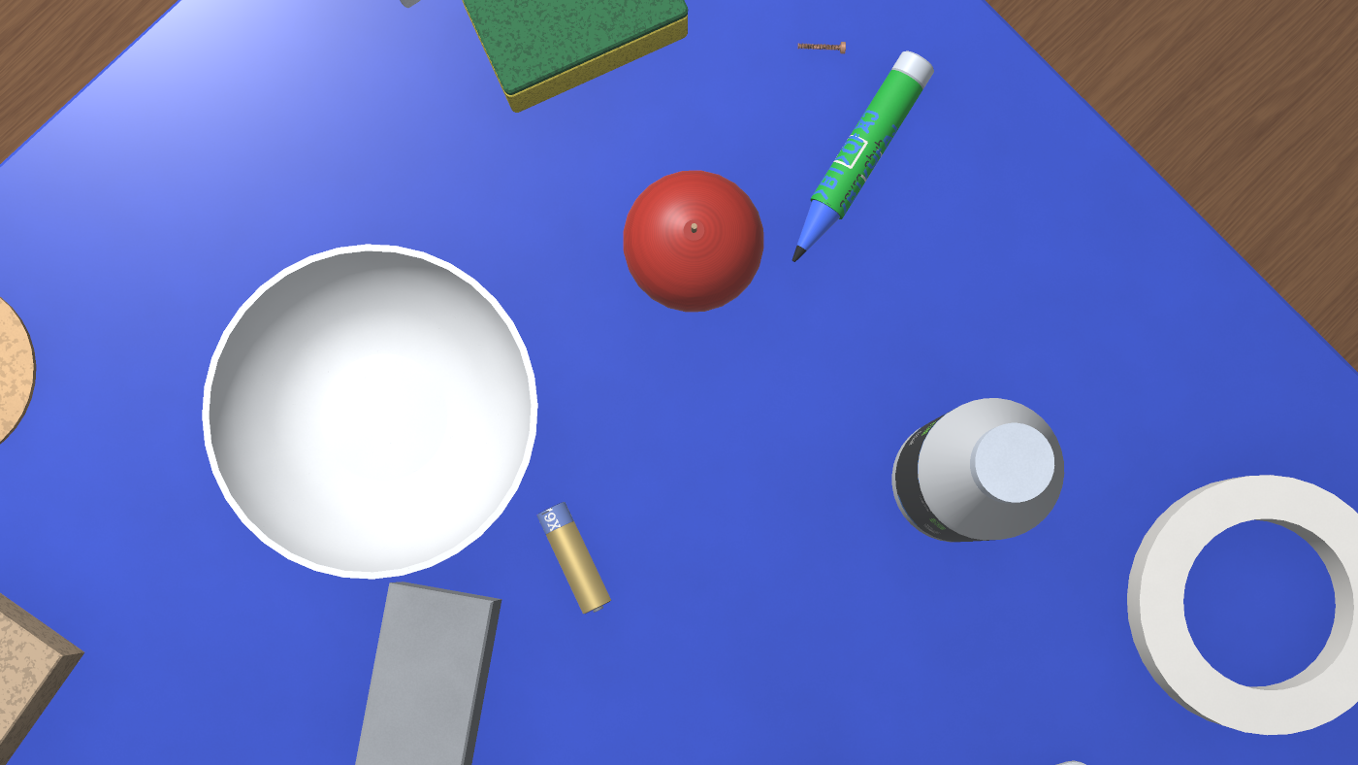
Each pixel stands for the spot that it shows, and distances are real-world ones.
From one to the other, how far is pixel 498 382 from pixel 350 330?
74mm

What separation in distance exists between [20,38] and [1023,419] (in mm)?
1208

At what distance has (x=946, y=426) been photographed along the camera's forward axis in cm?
76.5

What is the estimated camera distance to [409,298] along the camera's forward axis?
2.859ft

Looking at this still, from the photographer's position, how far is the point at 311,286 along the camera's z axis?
0.860 meters

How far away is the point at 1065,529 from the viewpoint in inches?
34.56

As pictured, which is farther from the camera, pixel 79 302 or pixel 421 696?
pixel 79 302

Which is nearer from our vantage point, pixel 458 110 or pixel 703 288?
pixel 703 288

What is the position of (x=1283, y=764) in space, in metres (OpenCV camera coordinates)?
(0.275, 0.173, 0.868)

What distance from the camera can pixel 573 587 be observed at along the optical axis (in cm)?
86.4

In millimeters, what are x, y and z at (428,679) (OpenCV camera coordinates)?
(-109, 129, 829)

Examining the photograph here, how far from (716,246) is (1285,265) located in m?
0.973

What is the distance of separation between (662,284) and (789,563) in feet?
0.469

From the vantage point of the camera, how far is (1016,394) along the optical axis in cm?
88.4

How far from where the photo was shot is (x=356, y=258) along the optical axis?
851 mm

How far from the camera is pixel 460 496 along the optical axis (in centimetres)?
86.6

